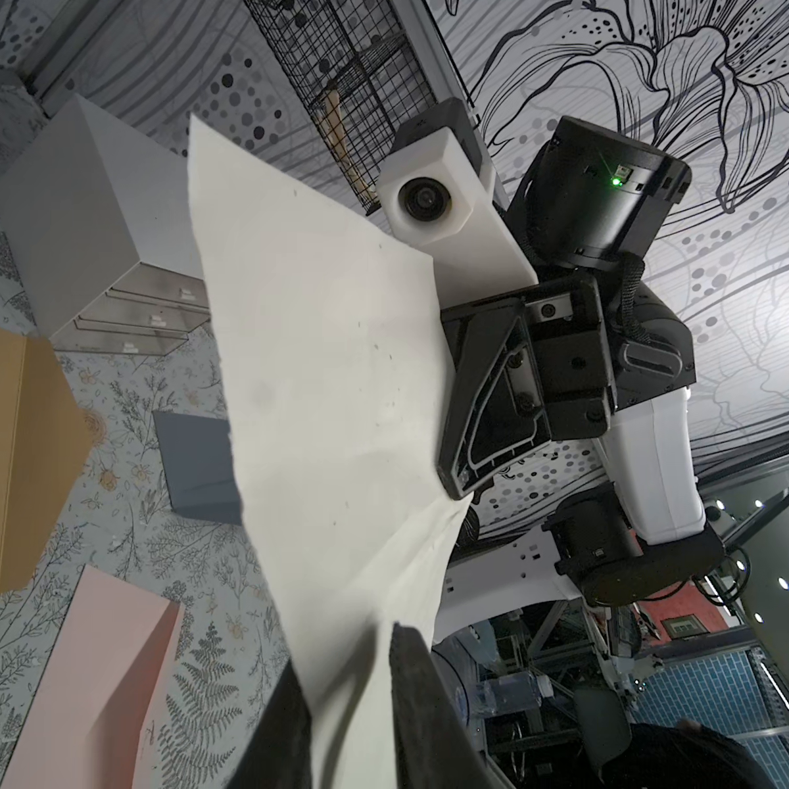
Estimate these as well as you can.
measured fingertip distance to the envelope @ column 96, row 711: 369 millimetres
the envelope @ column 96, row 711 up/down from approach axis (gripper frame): 275 millimetres down
